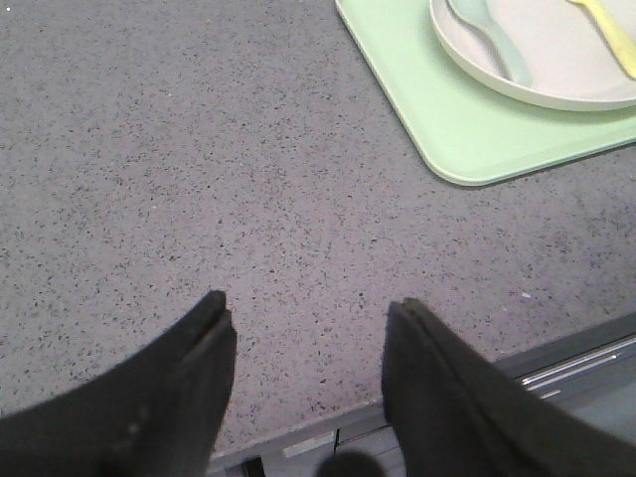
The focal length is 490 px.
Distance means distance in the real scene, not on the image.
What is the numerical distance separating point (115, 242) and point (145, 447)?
0.949 feet

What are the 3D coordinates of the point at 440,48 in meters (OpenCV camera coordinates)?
(0.109, -0.151, 0.439)

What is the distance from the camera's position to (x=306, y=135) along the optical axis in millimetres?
387

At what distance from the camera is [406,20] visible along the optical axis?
46.1 centimetres

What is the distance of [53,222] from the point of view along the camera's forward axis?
0.344 metres

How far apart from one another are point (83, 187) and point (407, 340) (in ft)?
1.054

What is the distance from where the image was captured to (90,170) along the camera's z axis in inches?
14.54

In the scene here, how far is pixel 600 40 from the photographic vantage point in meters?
0.443

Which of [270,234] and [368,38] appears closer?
[270,234]

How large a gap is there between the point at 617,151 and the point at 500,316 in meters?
0.178

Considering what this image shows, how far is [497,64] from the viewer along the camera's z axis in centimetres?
42.3

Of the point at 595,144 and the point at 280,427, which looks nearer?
the point at 280,427

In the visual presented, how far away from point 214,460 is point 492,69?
1.183 feet

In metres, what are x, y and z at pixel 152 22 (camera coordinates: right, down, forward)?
(-0.159, -0.185, 0.469)

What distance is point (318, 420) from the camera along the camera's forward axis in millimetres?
270

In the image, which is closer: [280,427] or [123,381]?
[123,381]

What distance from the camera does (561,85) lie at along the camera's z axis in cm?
40.8

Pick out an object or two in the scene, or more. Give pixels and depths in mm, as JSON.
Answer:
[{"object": "grey-green spoon", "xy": [508, 54], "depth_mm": 420}, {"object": "speckled grey worktop", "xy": [200, 149], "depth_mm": 380}]
